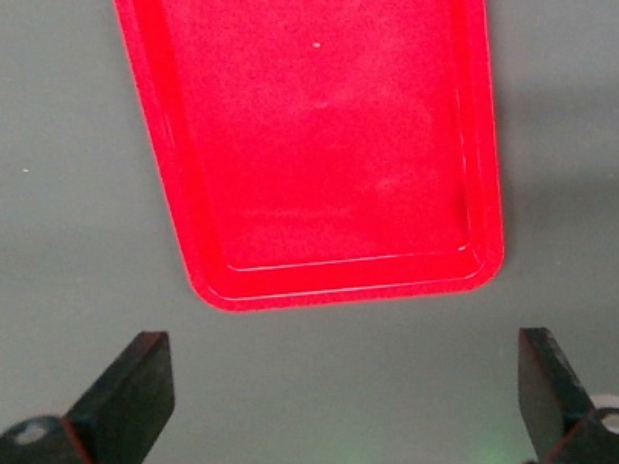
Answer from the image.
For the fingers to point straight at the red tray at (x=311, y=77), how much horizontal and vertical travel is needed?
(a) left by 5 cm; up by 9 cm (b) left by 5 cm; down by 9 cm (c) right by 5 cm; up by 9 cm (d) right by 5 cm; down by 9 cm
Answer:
a
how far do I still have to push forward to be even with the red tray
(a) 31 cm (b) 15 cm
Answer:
a
